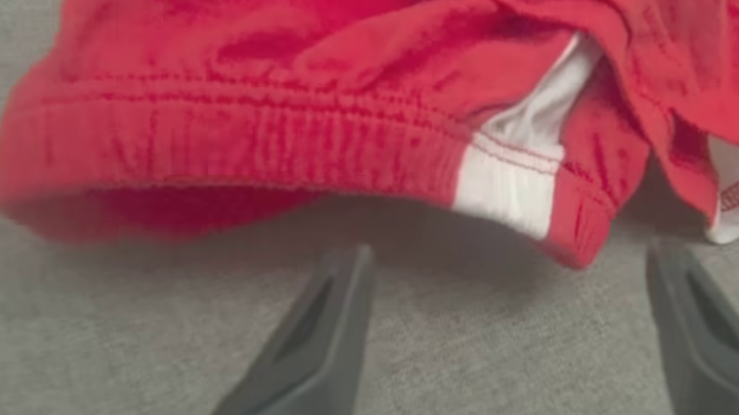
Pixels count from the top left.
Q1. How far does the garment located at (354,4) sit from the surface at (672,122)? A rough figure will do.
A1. Straight-line distance, the surface at (672,122) to the garment located at (354,4): 8 centimetres.

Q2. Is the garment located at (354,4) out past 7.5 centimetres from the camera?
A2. yes

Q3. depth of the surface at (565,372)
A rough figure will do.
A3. The z-distance from the camera to the surface at (565,372) is 15 centimetres.

